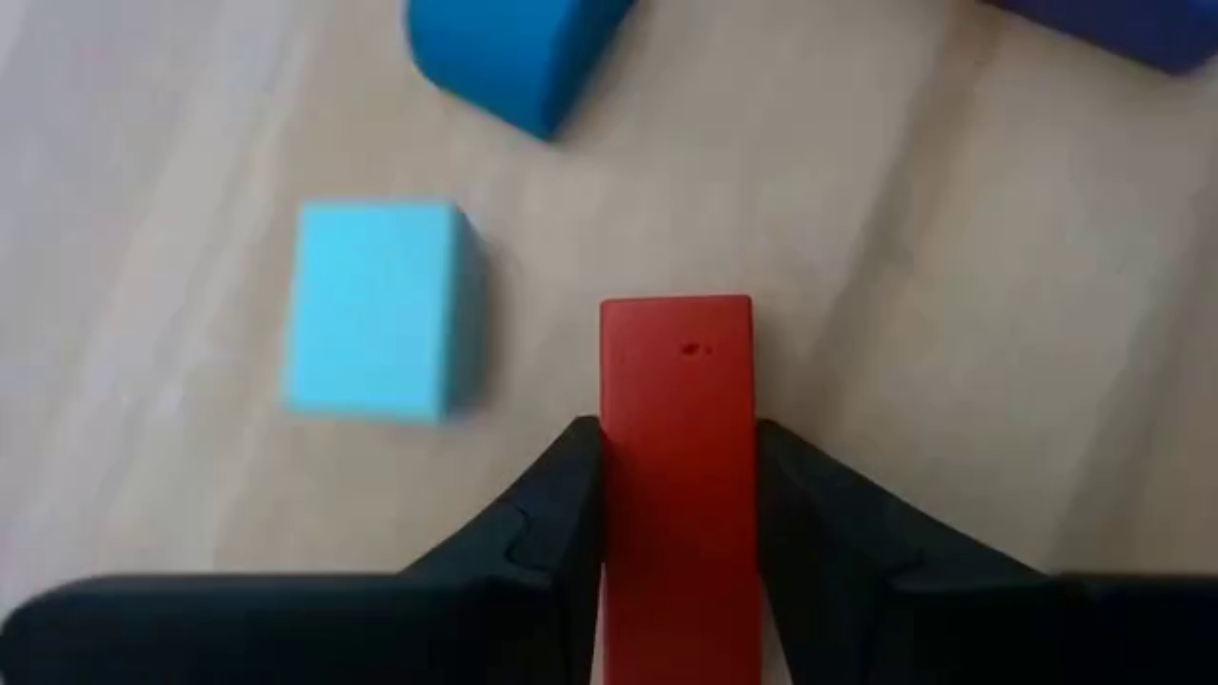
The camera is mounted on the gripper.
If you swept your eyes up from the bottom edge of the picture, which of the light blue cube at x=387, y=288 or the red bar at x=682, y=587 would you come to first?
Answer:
the red bar
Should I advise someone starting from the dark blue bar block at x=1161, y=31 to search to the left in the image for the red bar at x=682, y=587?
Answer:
yes
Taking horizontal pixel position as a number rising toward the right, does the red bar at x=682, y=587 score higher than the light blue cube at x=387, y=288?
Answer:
yes
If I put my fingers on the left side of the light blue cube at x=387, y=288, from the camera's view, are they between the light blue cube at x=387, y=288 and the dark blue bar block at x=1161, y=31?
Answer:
no
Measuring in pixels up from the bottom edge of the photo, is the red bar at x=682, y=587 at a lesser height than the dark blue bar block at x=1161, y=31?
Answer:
yes
